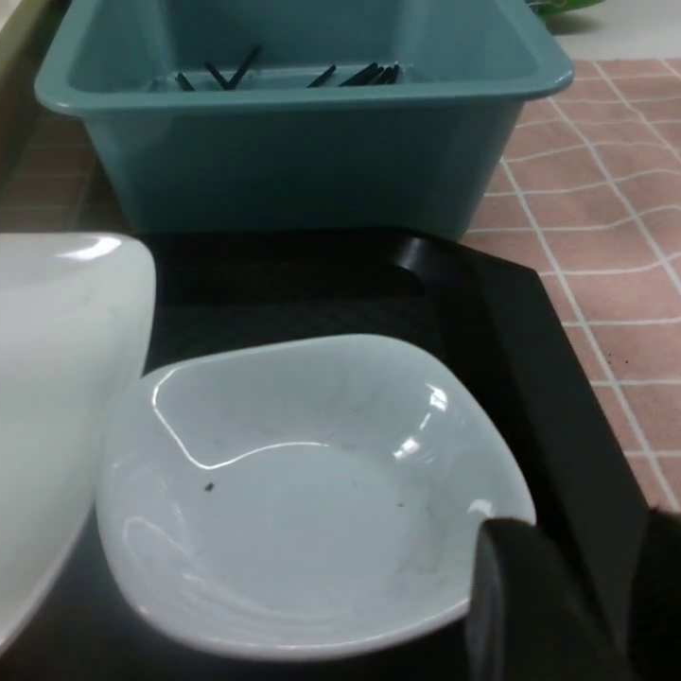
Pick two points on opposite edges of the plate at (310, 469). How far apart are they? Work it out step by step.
True size ≈ 13.0 cm
Edge pixels: (102, 538), (515, 462)
Size in the image = √((515 − 102)² + (538 − 462)²) = 420 px
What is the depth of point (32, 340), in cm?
37.3
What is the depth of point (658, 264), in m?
0.41
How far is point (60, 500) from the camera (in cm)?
28.9
